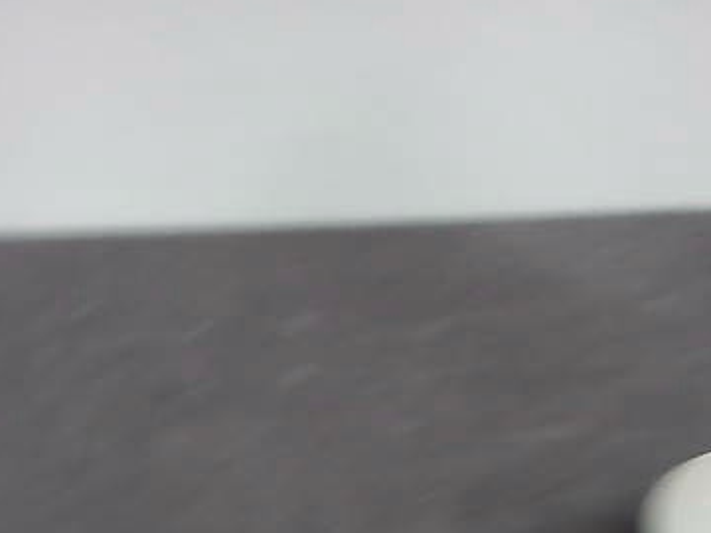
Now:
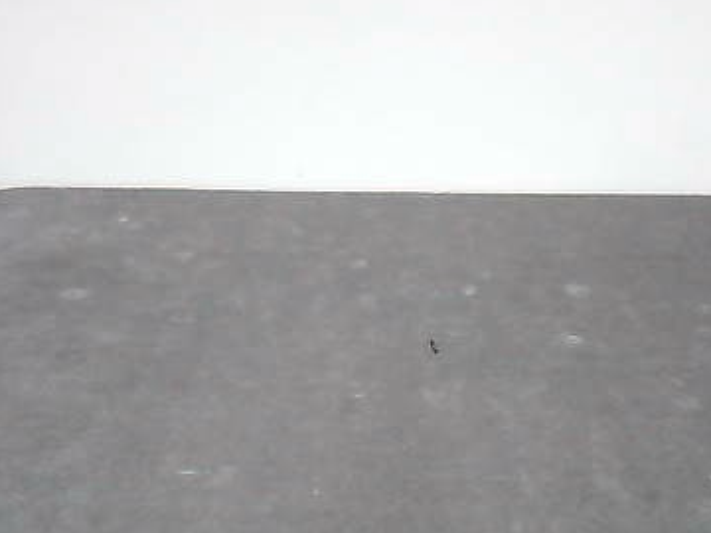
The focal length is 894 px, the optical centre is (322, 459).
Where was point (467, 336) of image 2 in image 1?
[198, 378]
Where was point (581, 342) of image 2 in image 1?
[305, 375]
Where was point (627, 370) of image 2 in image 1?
[348, 399]
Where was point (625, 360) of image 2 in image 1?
[346, 389]
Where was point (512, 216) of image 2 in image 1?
[237, 252]
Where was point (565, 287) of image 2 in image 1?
[290, 321]
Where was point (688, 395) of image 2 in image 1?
[402, 418]
